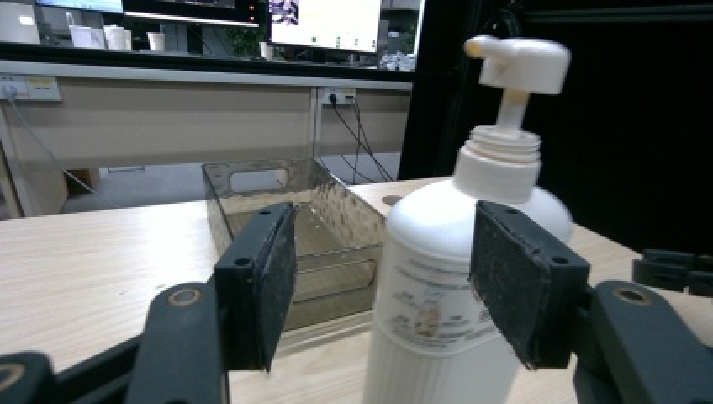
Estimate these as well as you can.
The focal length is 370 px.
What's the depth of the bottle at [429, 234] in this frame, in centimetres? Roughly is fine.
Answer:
16 cm
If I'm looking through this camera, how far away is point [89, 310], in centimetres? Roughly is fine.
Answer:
32 cm
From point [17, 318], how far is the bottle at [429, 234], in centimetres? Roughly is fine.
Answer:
36 cm
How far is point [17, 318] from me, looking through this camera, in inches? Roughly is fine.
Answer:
12 in
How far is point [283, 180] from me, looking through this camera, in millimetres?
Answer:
537 mm
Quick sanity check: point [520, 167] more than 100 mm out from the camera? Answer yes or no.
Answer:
yes
